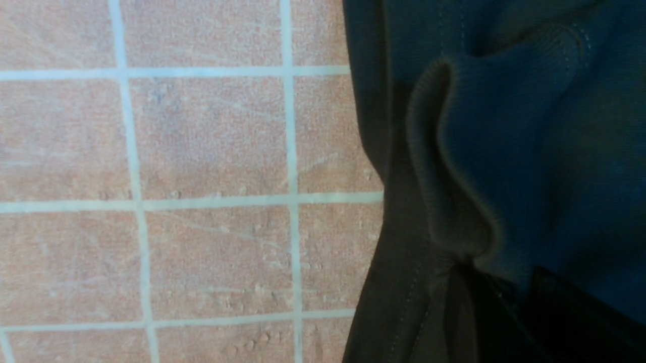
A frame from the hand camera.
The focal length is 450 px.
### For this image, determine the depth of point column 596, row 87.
Approximately 0.126 metres.

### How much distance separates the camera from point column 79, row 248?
It's about 0.145 metres away.

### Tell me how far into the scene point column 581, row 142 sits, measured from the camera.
Somewhere near 0.127 metres.

